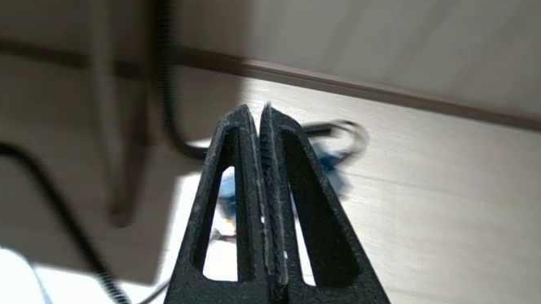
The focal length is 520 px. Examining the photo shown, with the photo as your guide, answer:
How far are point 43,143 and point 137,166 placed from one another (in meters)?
0.18

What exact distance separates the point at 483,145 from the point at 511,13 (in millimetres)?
304

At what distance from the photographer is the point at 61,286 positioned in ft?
2.64

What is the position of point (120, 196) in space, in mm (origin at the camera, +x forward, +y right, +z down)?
(841, -247, 74)

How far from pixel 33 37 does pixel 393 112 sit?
0.74 meters

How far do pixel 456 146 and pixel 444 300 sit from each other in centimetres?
30.9

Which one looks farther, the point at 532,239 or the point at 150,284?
the point at 532,239

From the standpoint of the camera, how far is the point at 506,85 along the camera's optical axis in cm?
104.5

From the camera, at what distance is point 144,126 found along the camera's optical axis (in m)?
0.95

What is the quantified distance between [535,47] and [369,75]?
288 mm

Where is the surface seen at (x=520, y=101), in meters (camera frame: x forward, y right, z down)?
(1.093, 0.500, -0.103)

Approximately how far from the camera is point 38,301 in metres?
0.55

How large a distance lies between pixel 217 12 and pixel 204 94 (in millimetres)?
165

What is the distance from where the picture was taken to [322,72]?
1063 mm

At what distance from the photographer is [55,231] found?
839 millimetres

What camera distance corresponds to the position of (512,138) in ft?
3.61

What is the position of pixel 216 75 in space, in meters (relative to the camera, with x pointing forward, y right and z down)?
(1.027, -0.108, -0.154)

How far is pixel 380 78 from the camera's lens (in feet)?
3.51

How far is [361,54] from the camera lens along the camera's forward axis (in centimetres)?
100.3

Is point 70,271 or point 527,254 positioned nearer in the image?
point 70,271

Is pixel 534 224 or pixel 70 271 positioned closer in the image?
pixel 70 271
